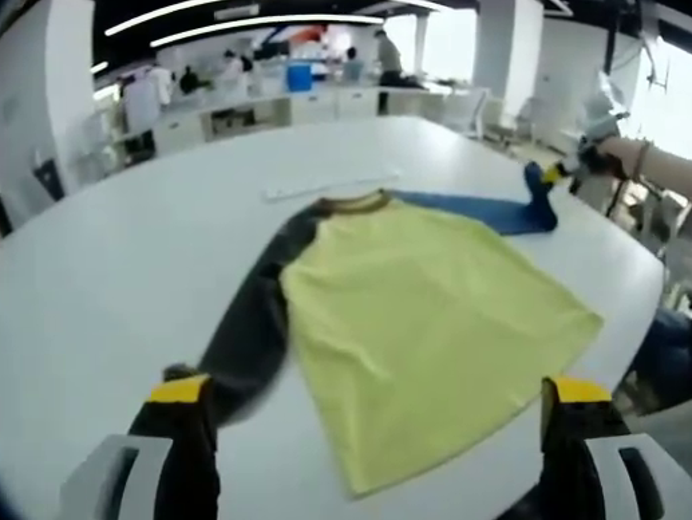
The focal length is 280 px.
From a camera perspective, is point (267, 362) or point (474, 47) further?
point (474, 47)

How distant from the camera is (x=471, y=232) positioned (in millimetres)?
420

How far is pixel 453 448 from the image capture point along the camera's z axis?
18.9 cm

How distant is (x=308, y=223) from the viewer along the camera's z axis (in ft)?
1.41

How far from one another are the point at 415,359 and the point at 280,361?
134mm

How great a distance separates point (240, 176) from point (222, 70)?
18.704 ft

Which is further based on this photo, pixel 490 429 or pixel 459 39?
pixel 459 39

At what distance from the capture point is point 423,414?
217mm

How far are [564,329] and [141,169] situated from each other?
3.959ft

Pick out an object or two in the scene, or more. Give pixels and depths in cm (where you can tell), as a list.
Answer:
- round white desk (97, 268)
- yellow-bodied shirt (433, 322): 29.5 cm
- dark gray sleeve (252, 335): 28.3 cm

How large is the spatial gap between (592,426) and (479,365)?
0.21 meters

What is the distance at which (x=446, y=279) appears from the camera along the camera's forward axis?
0.34m

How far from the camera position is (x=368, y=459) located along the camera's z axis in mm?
190

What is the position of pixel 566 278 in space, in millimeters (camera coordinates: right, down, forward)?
(335, 27, 339)

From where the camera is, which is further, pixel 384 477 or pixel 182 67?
pixel 182 67

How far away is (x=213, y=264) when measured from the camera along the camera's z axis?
38.5 cm

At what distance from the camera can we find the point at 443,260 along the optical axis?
37.2 cm

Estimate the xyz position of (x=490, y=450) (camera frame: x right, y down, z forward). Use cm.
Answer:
(12.0, 16.6, 18.2)
